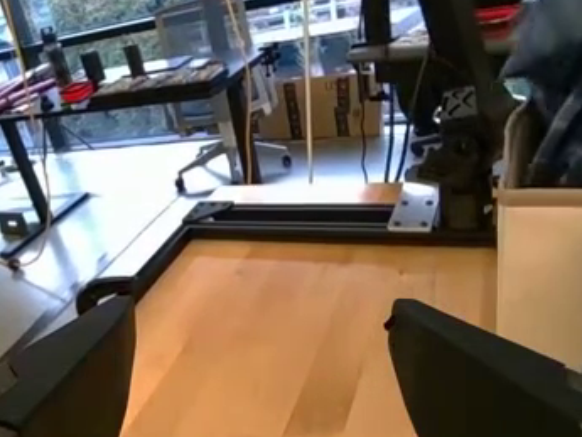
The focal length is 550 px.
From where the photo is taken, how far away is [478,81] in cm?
59.9

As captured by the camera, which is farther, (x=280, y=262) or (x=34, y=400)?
(x=280, y=262)

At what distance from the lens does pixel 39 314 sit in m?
2.37

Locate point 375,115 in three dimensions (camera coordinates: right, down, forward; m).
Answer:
(0.512, -0.649, 3.599)

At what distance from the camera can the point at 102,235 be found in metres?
3.03

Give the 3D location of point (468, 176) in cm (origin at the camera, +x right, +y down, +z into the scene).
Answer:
(19.1, -4.6, 64.4)

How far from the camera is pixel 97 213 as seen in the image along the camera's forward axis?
10.856 ft

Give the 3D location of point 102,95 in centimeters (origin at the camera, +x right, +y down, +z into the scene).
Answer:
(-80.4, -52.5, 223.4)

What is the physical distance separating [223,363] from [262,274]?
0.544ft

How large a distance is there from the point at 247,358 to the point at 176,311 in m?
0.13

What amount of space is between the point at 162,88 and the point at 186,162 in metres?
1.66

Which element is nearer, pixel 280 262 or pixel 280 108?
pixel 280 262

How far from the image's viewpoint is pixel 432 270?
25.77 inches

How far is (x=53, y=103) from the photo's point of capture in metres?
2.39

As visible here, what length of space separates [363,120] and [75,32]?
2191 mm

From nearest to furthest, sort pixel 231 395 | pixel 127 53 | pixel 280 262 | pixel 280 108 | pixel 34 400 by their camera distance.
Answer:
pixel 34 400
pixel 231 395
pixel 280 262
pixel 127 53
pixel 280 108

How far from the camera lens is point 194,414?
499 mm

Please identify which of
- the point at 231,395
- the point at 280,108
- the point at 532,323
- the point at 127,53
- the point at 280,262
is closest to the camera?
the point at 532,323

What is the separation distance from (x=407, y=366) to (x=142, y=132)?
433.0 cm

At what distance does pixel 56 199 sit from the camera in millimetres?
3545

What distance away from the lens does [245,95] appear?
2.53 metres

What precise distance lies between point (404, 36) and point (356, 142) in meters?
2.58
